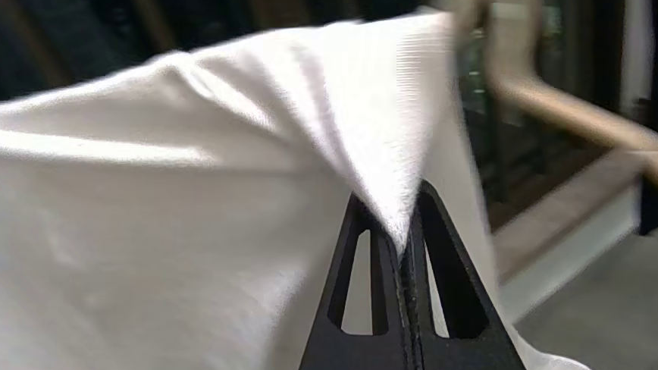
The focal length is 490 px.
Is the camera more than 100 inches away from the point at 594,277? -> No
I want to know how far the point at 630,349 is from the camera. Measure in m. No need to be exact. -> 1.03
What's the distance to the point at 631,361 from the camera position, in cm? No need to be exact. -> 101
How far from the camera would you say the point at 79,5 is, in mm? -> 597
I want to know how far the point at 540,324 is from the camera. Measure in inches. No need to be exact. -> 45
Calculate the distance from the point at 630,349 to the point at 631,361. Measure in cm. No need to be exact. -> 3
